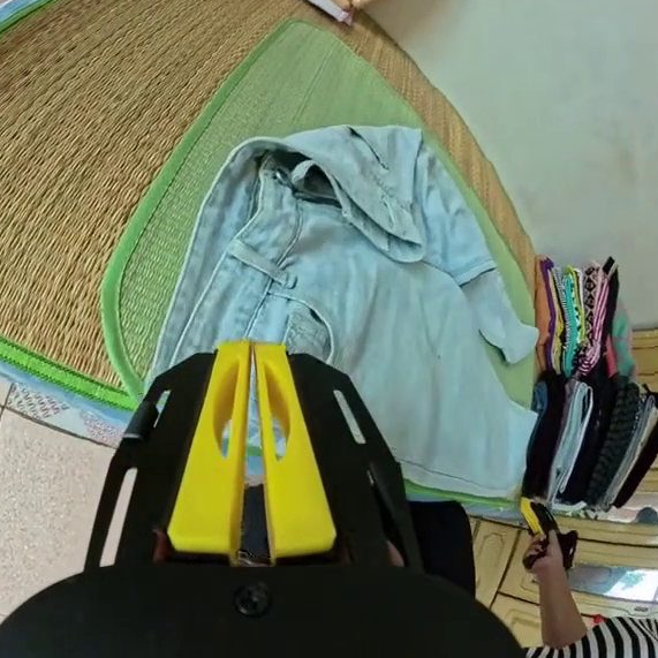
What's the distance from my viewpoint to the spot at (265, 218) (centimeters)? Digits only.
30.7
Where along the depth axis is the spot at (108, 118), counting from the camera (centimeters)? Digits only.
21.8
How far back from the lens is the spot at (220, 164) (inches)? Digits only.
11.5
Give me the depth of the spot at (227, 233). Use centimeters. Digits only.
27.8
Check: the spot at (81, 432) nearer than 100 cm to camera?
yes
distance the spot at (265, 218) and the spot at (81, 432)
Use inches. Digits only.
25.5
